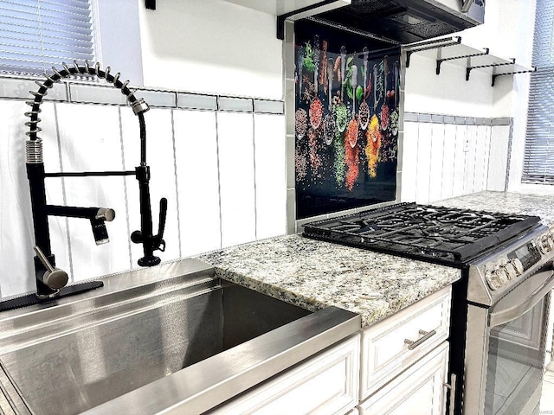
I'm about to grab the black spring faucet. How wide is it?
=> 28 cm.
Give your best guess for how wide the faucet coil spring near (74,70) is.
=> 21 cm.
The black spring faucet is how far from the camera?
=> 116 cm.
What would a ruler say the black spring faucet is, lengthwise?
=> 46 cm.
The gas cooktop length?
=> 67 cm.
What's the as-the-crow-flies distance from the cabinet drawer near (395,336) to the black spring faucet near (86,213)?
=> 70 cm.
